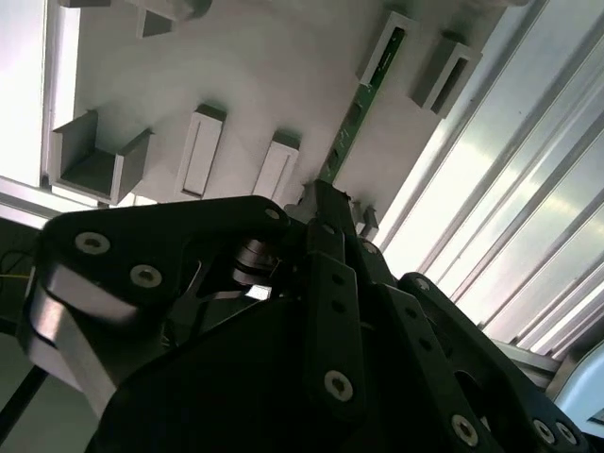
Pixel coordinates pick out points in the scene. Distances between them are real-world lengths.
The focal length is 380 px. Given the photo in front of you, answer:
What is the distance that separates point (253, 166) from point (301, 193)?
1.43 inches

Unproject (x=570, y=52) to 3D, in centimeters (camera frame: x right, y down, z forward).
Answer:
(15.2, -9.6, 20.8)

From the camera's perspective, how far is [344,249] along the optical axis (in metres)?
0.131

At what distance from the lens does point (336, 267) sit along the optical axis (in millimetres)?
100

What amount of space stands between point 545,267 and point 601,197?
0.063m

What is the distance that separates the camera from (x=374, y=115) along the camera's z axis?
0.727 ft

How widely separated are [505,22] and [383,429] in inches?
8.63

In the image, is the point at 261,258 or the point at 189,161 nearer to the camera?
the point at 261,258

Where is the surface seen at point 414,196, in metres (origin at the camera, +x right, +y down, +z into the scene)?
(0.078, -0.018, 0.257)

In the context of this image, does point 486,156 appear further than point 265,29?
Yes

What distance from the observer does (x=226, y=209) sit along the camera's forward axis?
0.107 metres

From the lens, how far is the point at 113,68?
21.0 cm

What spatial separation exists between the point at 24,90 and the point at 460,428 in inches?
10.97

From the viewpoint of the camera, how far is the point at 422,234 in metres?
0.273

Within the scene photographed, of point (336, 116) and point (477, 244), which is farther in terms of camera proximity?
point (477, 244)

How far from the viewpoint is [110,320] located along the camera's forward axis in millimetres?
69

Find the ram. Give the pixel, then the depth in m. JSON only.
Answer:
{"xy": [354, 109], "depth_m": 0.213}

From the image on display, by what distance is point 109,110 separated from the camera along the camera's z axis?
224mm

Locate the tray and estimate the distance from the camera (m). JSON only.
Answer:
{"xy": [236, 66], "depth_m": 0.208}
